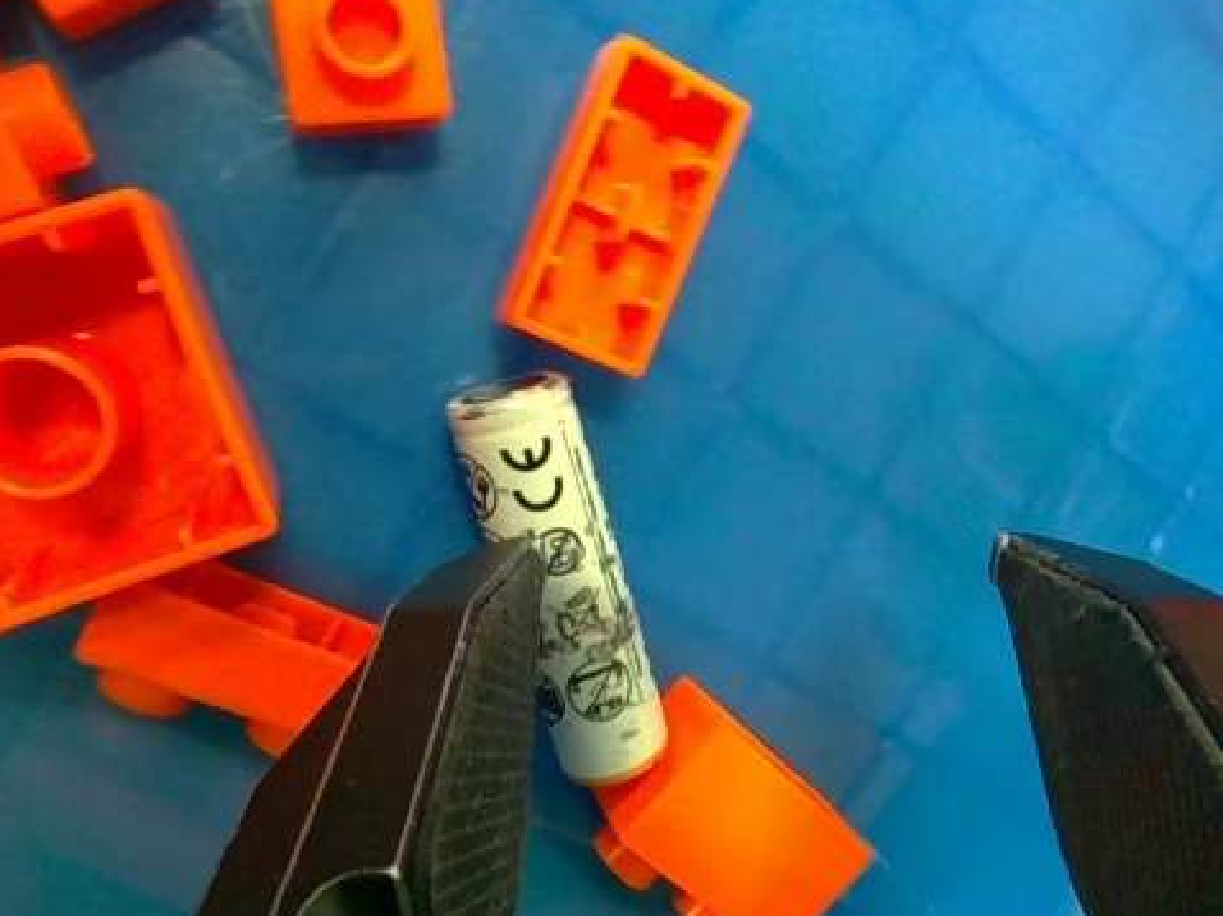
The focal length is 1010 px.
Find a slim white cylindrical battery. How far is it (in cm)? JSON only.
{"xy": [518, 436], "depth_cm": 11.4}
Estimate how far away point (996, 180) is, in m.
0.142
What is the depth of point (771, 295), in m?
0.134
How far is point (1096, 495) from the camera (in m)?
0.160
